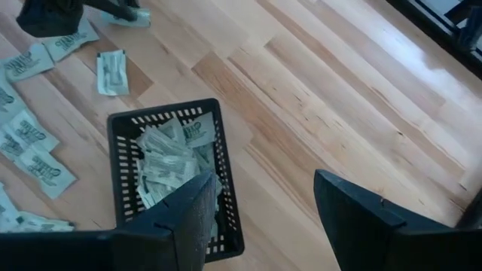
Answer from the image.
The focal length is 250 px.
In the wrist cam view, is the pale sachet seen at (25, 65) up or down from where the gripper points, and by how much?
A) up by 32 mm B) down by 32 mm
A) up by 32 mm
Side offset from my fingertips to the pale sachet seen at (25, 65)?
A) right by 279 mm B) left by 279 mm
B) left by 279 mm
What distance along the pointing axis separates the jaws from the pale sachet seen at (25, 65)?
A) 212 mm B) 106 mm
A) 212 mm
